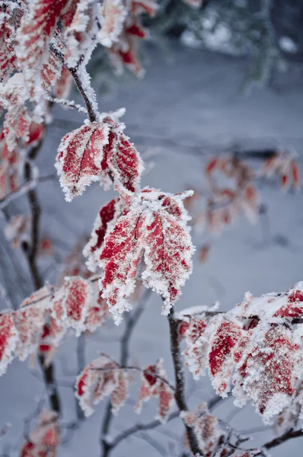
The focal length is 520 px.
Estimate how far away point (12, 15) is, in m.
0.272
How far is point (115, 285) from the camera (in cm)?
25.6
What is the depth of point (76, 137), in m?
0.269
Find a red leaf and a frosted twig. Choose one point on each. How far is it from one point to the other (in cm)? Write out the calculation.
Red leaf: pixel (122, 261), depth ≈ 25.4 cm
Frosted twig: pixel (66, 103), depth ≈ 29.2 cm
Offset in the image plane ≈ 9.2 cm
Depth offset = 29.2 − 25.4 = 3.8 cm
Straight-line distance = √(offset in the image plane² + depth offset²) = √(9.2² + 3.8²) = 10.0 cm
